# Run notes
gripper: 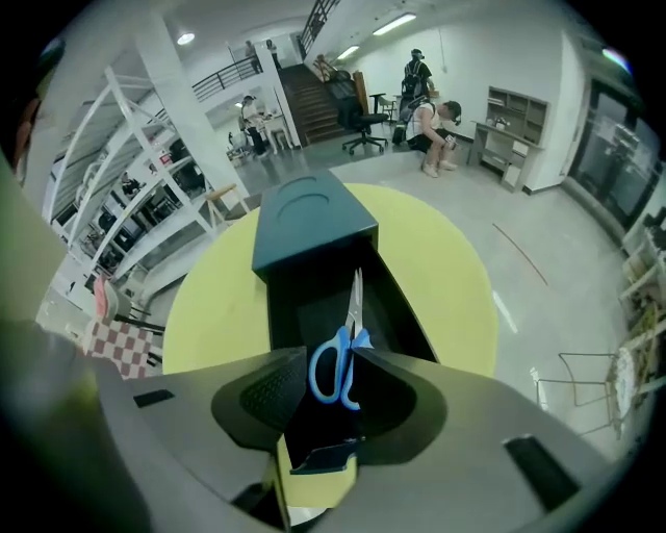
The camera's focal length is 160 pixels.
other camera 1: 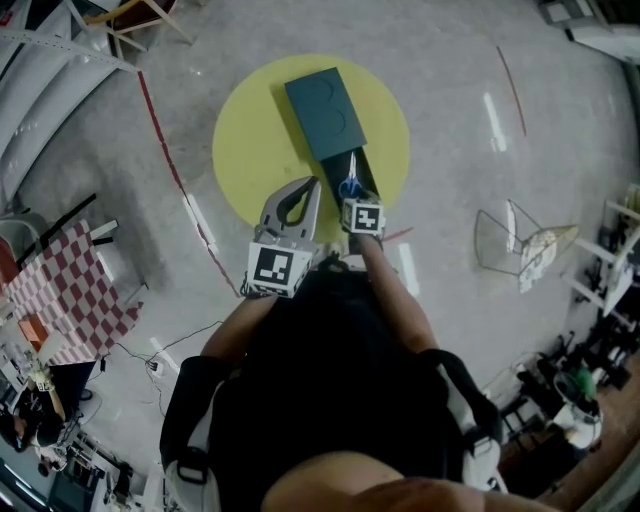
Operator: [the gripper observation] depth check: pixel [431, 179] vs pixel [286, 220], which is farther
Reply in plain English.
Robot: Pixel [431, 179] sits farther back.
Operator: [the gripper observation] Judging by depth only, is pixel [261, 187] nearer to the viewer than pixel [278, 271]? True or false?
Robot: False.
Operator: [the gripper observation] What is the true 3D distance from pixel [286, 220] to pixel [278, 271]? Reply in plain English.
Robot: roughly 2.9in
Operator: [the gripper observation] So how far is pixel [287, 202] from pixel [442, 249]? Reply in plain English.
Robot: ~9.8in
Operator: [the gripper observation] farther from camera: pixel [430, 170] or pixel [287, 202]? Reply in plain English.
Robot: I think pixel [430, 170].
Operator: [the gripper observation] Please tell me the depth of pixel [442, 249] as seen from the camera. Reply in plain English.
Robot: Looks like 8.1in.
